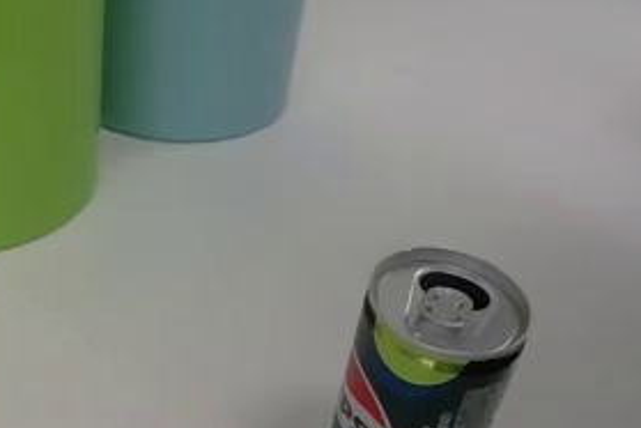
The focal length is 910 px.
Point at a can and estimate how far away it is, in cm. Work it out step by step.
Location: (433, 355)
Edges: (346, 375), (490, 423)
Apparent size = √((490 − 346)² + (423 − 375)²) = 152 px
Real size ≈ 4.9 cm
Depth = focal length × real size ÷ apparent size = 910 × 4.9 ÷ 152 = 29.3 cm
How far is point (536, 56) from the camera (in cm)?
68.1
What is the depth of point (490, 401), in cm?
28.6
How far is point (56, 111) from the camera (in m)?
0.421
